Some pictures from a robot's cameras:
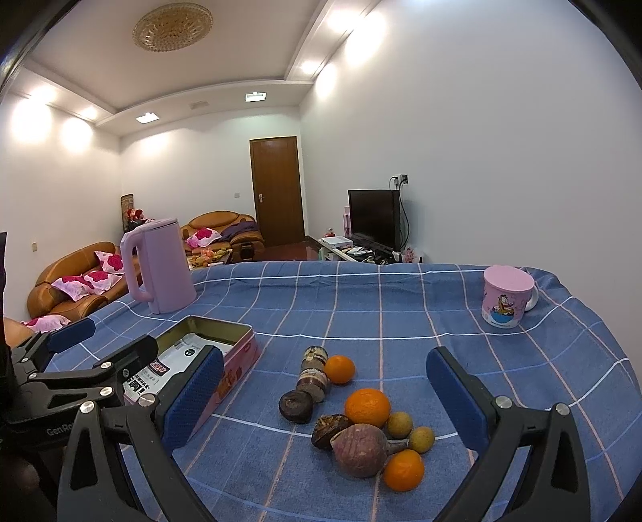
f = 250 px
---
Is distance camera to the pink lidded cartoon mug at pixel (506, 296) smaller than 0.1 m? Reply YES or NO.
NO
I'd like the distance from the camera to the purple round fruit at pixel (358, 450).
0.156 m
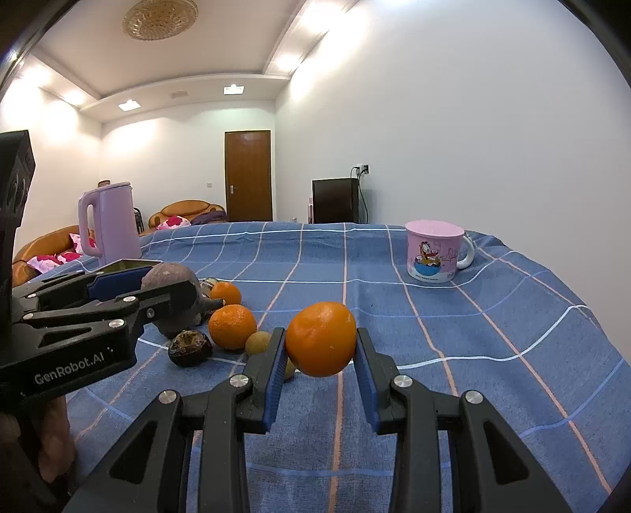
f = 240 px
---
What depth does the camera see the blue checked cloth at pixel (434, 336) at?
0.219 m
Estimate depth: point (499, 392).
0.129 m
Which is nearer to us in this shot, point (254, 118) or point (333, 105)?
Point (333, 105)
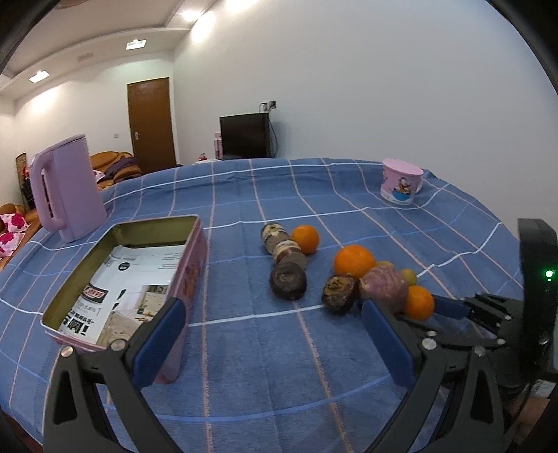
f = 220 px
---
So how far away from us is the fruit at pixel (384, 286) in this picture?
0.155 m
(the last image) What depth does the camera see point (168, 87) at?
3.106 m
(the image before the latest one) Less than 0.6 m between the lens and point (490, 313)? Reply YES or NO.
YES
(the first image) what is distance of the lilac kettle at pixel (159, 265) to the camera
0.476 m
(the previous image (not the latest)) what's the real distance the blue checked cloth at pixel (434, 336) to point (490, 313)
0.093 m
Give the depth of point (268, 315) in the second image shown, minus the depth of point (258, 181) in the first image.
-3.869 m
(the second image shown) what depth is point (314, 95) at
2.254 m
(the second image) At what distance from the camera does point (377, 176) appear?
1.565 m
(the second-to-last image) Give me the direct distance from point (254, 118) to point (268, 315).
4.776 m
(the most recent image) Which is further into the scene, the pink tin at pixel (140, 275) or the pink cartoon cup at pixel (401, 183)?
The pink cartoon cup
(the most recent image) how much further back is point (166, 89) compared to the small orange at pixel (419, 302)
2.932 m
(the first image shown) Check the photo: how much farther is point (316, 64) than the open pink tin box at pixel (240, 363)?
2.116 m
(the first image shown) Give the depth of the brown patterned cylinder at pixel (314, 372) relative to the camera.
0.269 m
